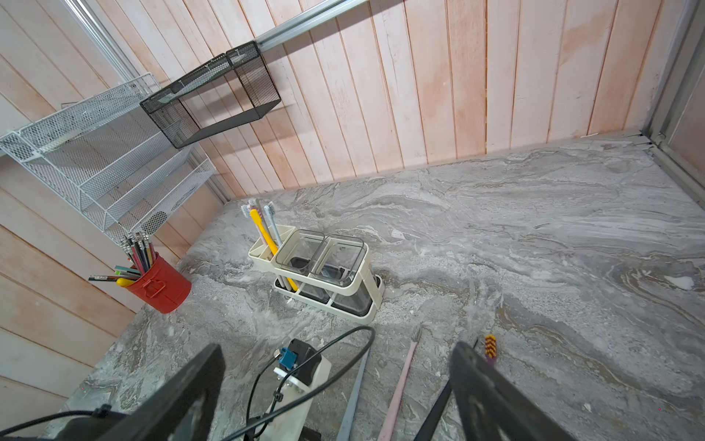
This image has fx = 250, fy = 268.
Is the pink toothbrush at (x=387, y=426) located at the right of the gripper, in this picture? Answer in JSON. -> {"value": true}
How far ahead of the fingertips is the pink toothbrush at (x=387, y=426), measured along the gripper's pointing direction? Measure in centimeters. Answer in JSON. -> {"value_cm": 10.3}
